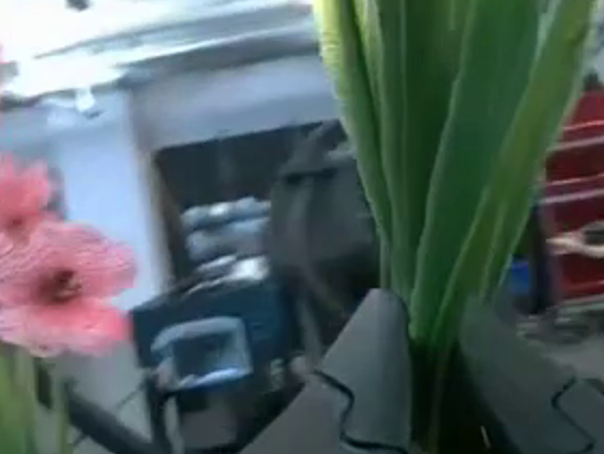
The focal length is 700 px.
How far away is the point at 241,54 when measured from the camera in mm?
4084

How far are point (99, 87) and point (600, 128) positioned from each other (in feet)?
9.50

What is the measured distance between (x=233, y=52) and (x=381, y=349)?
4.15 metres

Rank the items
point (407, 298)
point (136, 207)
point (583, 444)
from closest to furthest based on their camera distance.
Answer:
point (583, 444) → point (407, 298) → point (136, 207)

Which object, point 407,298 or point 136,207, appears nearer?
point 407,298

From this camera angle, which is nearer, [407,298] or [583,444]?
[583,444]

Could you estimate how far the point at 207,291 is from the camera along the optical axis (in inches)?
102.20

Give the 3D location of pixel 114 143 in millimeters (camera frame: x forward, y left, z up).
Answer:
(4163, 1091, 498)

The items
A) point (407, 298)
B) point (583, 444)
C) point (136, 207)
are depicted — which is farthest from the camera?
point (136, 207)

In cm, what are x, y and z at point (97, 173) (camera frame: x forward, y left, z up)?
(418.2, 119.2, 32.1)

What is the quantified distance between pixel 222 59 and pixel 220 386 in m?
2.14

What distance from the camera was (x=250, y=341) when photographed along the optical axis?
259.4 centimetres

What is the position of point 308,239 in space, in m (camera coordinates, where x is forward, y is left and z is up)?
(0.402, -0.005, -0.007)

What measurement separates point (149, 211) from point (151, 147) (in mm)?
380

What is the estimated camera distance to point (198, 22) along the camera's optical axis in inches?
158.69

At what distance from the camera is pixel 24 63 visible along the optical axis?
13.269 ft

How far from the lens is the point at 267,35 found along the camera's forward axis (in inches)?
159.85

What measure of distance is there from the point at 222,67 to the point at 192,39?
234 millimetres

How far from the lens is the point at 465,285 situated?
0.319 ft

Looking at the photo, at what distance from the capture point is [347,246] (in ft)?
1.34

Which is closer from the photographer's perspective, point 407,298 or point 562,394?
point 562,394

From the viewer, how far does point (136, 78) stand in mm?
4112
